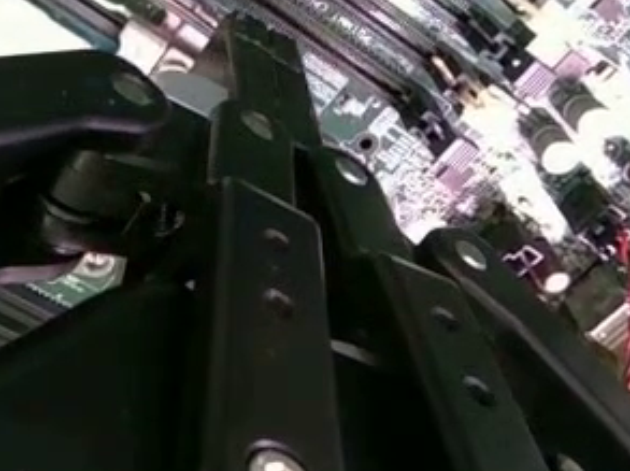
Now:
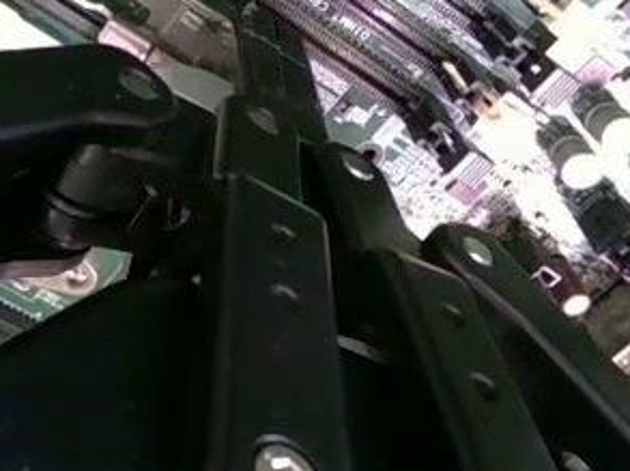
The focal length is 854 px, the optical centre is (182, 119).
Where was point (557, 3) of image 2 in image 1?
[535, 2]
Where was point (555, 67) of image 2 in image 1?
[534, 61]
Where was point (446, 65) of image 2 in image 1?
[435, 60]
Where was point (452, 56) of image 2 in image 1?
[441, 52]
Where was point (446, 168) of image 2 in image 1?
[436, 155]
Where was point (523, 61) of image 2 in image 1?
[505, 55]
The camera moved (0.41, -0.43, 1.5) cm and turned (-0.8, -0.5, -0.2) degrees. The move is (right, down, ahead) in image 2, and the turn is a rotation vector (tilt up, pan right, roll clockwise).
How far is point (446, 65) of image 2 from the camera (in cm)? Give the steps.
Same point in image 1: (435, 60)
Lens distortion: small
With the camera's turn undone = (435, 60) rotated by (0.8, 0.5, 0.2) degrees = (444, 49)
Disparity in y = 49 - 65 = -16 px
Pixels from centre = 49 - 119 = -70 px
Depth = (focal length · move down - pixels from centre · move ahead) / disparity = (854 · (-0.43) - (-70) · 1.5) / (-16) = (-367.22 - (-105)) / (-16) = -262.22 / (-16) = 16.4 cm
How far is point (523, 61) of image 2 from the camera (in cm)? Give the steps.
Same point in image 1: (505, 55)
Lens distortion: small
With the camera's turn undone = (505, 55) rotated by (0.8, 0.5, 0.2) degrees = (514, 44)
Disparity in y = 44 - 61 = -17 px
Pixels from centre = 44 - 119 = -75 px
Depth = (focal length · move down - pixels from centre · move ahead) / disparity = (854 · (-0.43) - (-75) · 1.5) / (-17) = (-367.22 - (-112.5)) / (-17) = -254.72 / (-17) = 15.0 cm
